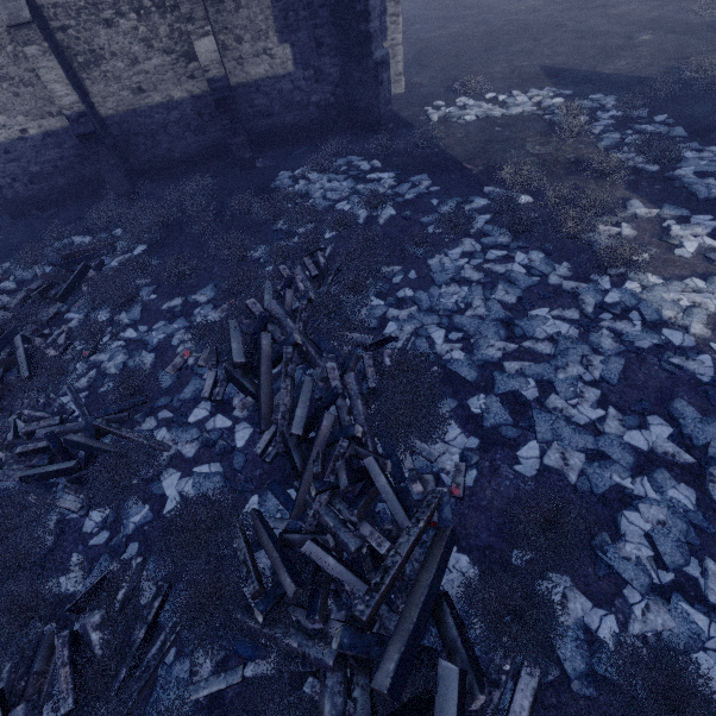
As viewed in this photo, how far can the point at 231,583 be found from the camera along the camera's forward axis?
16.4 ft

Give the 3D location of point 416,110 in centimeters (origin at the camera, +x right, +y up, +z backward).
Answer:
(230, 965, -1508)

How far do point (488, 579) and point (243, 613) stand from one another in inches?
121

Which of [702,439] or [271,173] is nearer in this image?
[702,439]

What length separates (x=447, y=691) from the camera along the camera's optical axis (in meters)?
3.70

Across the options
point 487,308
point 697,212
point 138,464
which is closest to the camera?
point 138,464

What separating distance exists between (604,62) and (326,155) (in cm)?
1232

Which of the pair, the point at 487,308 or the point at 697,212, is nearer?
the point at 487,308

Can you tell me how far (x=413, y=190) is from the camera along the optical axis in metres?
11.0

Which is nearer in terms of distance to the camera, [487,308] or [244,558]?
[244,558]

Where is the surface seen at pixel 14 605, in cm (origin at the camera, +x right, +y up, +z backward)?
(-469, -339, -511)

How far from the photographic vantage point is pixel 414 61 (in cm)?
1923

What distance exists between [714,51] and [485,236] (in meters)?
14.3

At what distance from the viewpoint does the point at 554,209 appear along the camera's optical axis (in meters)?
9.38

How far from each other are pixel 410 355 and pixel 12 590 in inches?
257

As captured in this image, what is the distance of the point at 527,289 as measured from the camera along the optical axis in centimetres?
790

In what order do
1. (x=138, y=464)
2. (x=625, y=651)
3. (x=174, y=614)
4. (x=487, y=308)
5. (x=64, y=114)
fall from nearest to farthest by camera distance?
(x=625, y=651), (x=174, y=614), (x=138, y=464), (x=487, y=308), (x=64, y=114)

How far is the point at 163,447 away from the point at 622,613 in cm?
688

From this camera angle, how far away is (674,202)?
29.7 ft

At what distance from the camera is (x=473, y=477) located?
18.1ft

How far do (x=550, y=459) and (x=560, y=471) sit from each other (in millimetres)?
203

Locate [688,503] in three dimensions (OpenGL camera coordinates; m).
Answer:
(4.26, -1.89, -4.89)

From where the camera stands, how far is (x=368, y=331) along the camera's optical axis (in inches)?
289
